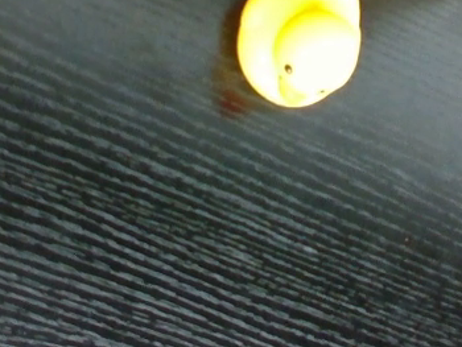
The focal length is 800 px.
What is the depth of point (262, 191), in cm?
30.6
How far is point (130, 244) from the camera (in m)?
0.29
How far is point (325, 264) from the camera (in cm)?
31.9
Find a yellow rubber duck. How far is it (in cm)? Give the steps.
Pixel: (300, 20)
Edges: (238, 36), (359, 36)
Span in the image = 359 - 238 = 121 px
True span ≈ 4.3 cm
Depth = focal length · true span / span in the image = 800 · 4.3 / 121 = 28.4 cm
